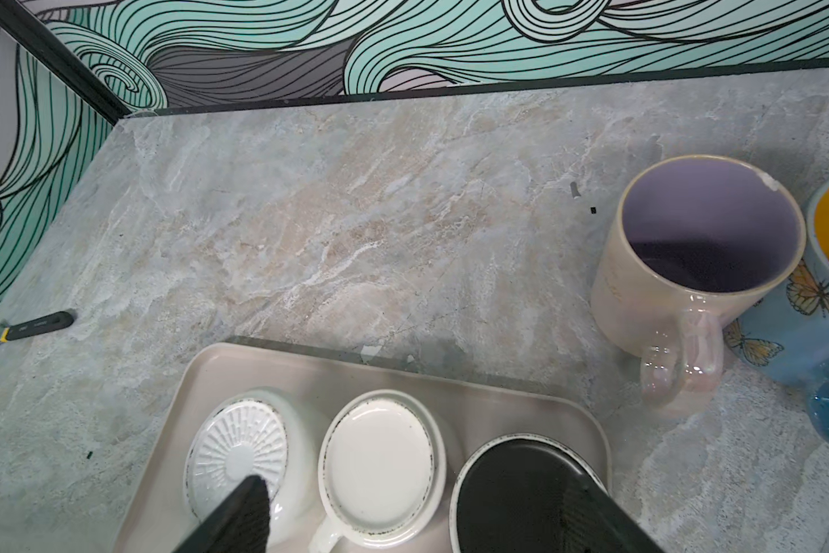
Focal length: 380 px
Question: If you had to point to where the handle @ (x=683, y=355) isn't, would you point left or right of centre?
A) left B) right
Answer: A) left

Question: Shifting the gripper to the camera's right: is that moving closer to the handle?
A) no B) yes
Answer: B) yes

